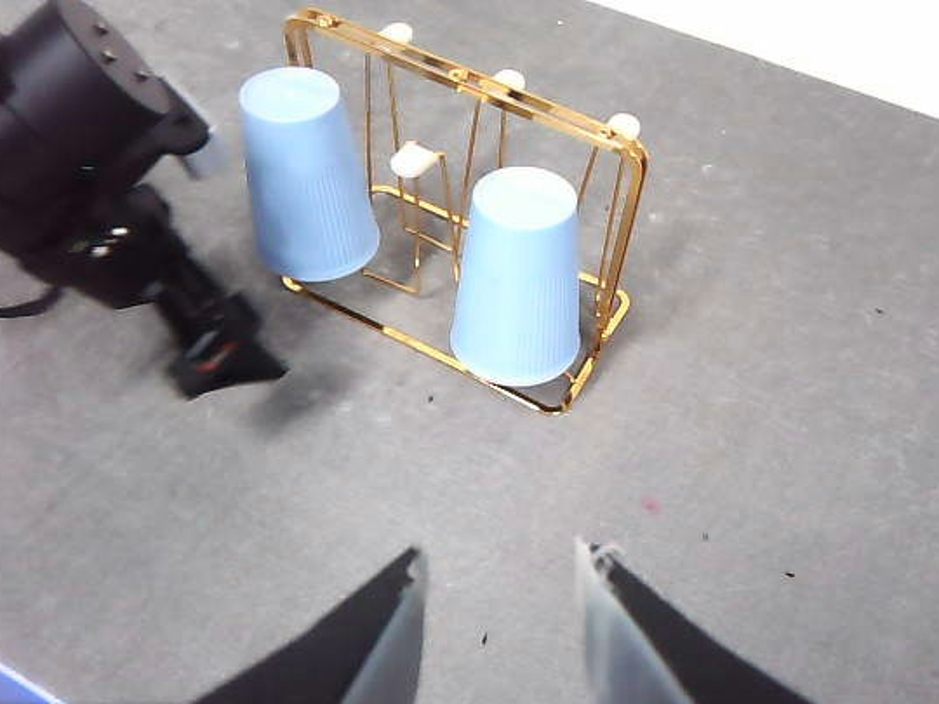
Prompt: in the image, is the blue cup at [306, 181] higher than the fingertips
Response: yes

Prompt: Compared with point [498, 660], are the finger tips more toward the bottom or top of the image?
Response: top

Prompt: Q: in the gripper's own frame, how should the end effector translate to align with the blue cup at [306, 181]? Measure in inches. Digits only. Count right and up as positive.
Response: [-5, +1]

